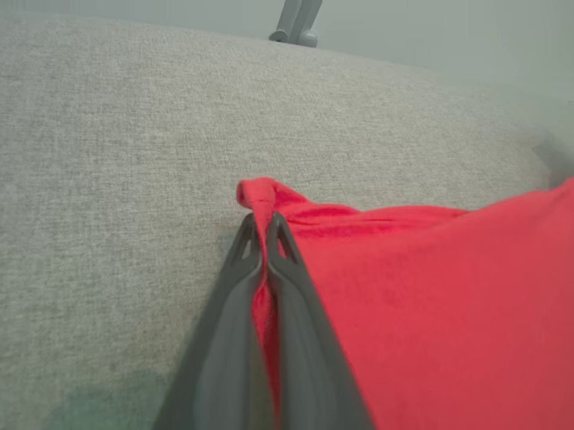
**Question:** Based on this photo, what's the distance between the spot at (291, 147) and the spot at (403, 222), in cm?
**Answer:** 6.7 centimetres

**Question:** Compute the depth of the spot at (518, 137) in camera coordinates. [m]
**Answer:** 0.261 metres

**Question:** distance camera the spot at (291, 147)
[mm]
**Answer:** 154 millimetres

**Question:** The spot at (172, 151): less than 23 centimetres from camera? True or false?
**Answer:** true

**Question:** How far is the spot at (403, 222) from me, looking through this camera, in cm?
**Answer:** 15.0 centimetres

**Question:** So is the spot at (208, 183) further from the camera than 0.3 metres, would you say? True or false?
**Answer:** false

